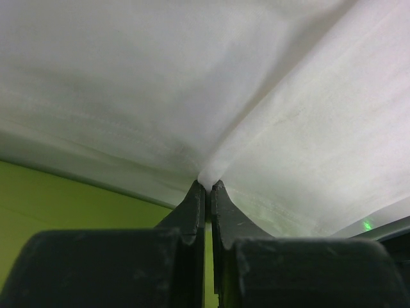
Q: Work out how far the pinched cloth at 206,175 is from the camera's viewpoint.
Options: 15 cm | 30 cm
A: 15 cm
